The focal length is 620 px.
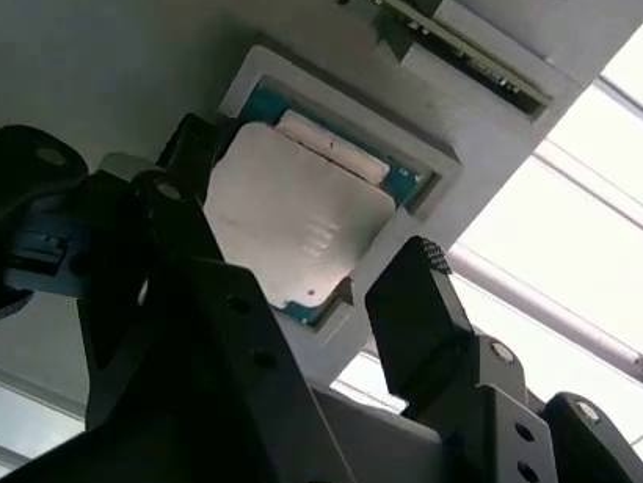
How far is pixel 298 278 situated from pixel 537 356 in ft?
0.302

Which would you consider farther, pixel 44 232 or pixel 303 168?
pixel 303 168

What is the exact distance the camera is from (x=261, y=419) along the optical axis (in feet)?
0.230

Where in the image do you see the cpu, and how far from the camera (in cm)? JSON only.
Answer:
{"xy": [287, 217], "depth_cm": 15.1}

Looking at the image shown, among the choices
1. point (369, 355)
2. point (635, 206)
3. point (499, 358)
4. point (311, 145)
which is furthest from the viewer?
point (369, 355)

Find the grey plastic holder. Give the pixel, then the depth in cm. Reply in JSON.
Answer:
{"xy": [63, 24], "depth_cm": 13.9}

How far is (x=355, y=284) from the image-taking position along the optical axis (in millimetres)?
175

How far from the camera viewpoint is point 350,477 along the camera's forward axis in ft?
0.230

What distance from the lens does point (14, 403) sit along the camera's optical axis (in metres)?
0.208

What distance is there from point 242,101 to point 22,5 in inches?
2.19

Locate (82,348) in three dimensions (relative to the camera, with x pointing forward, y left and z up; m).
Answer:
(0.188, 0.075, -0.034)

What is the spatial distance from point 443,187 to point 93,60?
89mm

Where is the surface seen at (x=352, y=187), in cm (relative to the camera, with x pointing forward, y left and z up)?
(14.7, -0.7, 1.3)

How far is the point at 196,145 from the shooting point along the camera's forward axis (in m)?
0.135

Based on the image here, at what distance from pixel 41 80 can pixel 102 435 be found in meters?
0.107

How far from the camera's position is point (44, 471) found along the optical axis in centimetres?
6.2

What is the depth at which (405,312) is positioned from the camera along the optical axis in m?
0.143

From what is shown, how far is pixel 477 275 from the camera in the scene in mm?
188

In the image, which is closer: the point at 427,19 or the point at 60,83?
the point at 427,19
